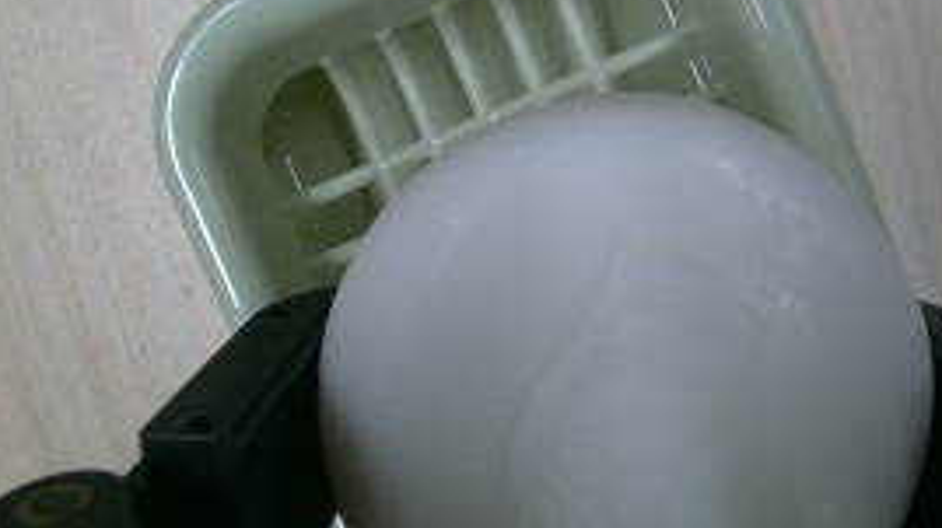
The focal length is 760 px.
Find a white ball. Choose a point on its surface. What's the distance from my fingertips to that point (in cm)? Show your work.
Where the fingertips would meet: at (587, 323), depth ~ 11.2 cm
White ball: at (628, 351), depth ~ 6.8 cm
Forward = object depth - fingertip depth = 6.8 - 11.2 = -4.4 cm
Right of the fingertips ~ 0.0 cm
Down from the fingertips ~ 0.0 cm
Total distance = sqrt(forward**2 + right**2 + down**2) = sqrt((-4.4)**2 + 0.0**2 + 0.0**2) = 4.4 cm
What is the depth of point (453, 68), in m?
0.112
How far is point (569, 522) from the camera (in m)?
0.071
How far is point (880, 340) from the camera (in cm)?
7.2
